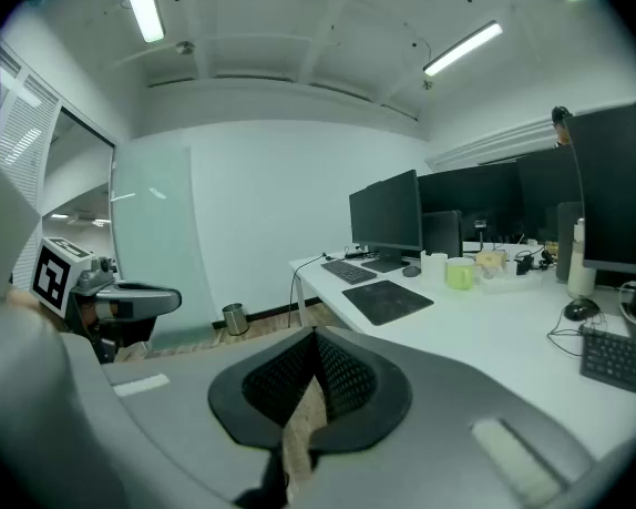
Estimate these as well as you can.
- Give me the range from the camera to the surface at (x=289, y=97). Round it. Use a full sentence.
- Along the camera's viewing axis, the surface at (x=289, y=97) is 6 ft out.
- From the camera, how far is the surface at (x=181, y=212)? Round it. Use a full sentence.
- In camera coordinates, the surface at (x=181, y=212) has a depth of 5 ft.
- How far is the surface at (x=280, y=244) from where the picture was taken? Round it. Use a full sentence.
- The surface at (x=280, y=244) has a depth from the camera of 6 ft.
- Please report the distance between the lens and the surface at (x=400, y=112). Round it. Use a full sentence.
- The depth of the surface at (x=400, y=112) is 9 ft.
- the surface at (x=445, y=275) vs the surface at (x=309, y=321), which is further away
Use a full sentence.
- Between the surface at (x=445, y=275) and the surface at (x=309, y=321), the more distant from the lens is the surface at (x=309, y=321).
- how far the surface at (x=445, y=275) from the surface at (x=291, y=233)
Round it. Use a full sentence.
- The distance of the surface at (x=445, y=275) from the surface at (x=291, y=233) is about 6 ft.
